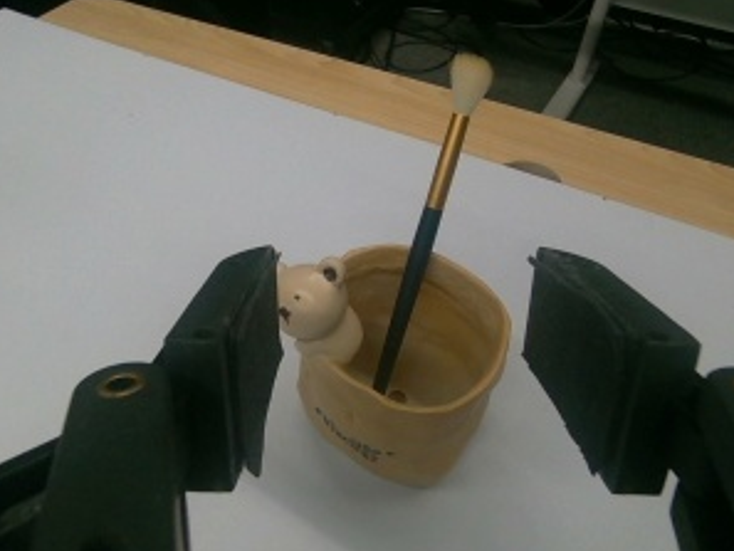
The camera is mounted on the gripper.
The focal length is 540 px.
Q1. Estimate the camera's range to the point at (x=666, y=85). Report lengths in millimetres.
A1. 1626 mm or so.

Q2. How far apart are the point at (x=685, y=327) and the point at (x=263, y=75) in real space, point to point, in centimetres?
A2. Roughly 37.9 cm.

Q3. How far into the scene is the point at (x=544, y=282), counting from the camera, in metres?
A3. It's roughly 0.098 m from the lens.

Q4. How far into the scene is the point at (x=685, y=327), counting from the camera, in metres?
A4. I'd estimate 0.280 m.

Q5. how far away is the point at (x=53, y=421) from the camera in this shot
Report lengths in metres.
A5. Estimated at 0.254 m.

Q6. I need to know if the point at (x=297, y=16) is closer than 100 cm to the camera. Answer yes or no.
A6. no

